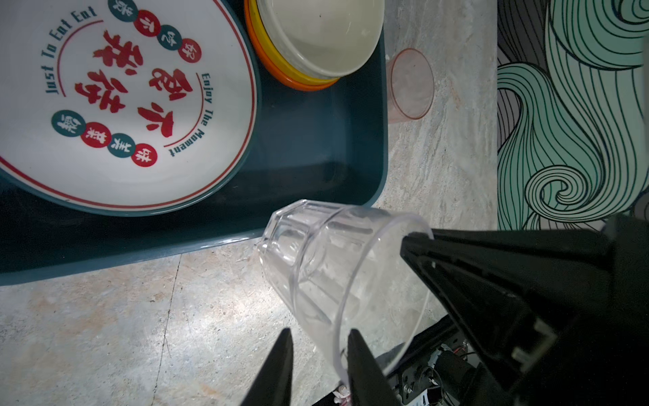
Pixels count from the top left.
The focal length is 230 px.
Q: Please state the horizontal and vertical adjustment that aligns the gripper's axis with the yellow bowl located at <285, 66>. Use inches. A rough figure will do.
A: 1 in left, then 4 in up
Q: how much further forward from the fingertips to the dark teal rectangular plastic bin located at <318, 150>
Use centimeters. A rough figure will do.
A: 24 cm
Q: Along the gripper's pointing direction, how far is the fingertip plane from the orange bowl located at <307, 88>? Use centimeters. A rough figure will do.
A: 19 cm
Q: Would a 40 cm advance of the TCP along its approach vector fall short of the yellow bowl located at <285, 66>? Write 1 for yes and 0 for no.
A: 0
